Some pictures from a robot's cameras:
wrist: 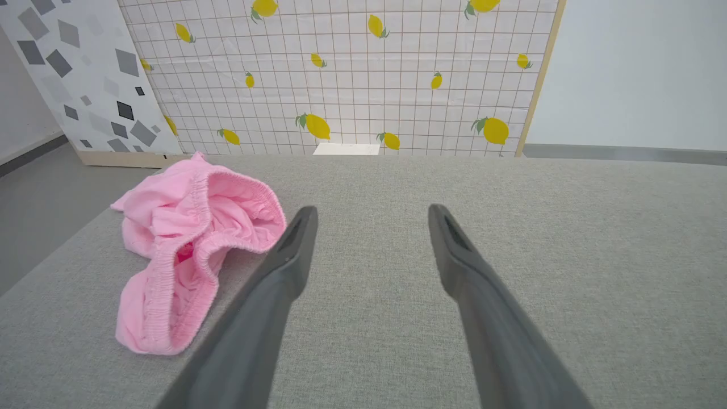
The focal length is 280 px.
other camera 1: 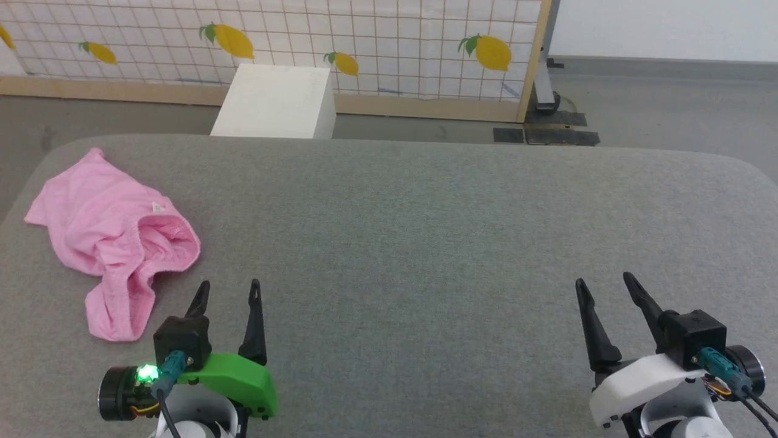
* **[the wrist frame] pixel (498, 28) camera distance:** 66 cm.
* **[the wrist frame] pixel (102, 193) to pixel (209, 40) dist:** 67 cm.
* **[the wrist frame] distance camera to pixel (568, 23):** 76 cm.
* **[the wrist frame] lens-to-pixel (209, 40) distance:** 76 cm.
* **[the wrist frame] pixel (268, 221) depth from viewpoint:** 28 cm.
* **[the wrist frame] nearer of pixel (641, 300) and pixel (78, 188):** Pixel (641, 300).
